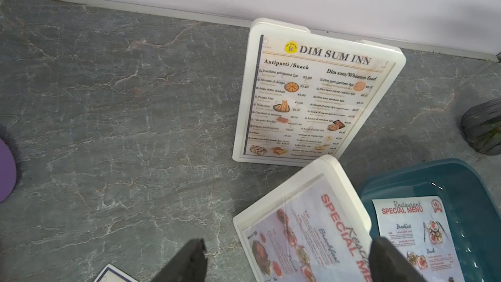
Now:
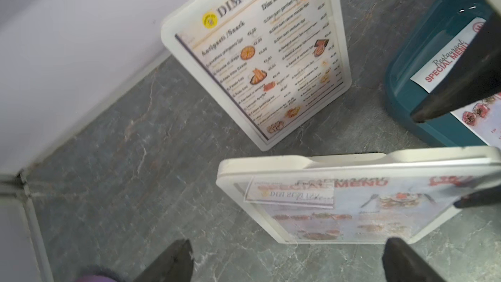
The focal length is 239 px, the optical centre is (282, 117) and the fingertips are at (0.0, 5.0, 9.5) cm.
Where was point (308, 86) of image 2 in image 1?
[305, 143]
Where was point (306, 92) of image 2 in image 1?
[300, 146]
